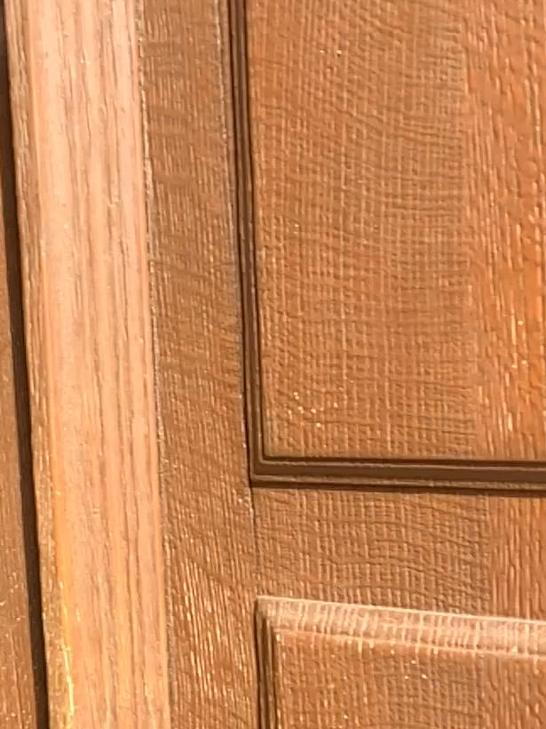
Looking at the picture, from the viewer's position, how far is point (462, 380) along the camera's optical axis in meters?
0.64

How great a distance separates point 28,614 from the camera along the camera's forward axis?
756 mm

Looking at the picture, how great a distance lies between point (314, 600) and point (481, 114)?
0.24 metres

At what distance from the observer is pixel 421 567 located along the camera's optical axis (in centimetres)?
67

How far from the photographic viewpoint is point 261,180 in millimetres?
692

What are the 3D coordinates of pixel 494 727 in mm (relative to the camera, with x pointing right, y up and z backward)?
(100, -164, -643)

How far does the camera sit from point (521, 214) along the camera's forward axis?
620 millimetres

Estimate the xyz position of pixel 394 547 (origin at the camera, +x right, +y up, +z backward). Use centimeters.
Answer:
(6, -9, -68)

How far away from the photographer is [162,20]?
717mm

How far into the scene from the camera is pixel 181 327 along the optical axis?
2.35 feet

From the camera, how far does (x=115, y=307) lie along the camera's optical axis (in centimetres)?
74

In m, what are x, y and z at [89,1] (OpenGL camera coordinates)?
(-0.09, 0.18, -0.73)

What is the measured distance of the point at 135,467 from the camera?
2.42ft
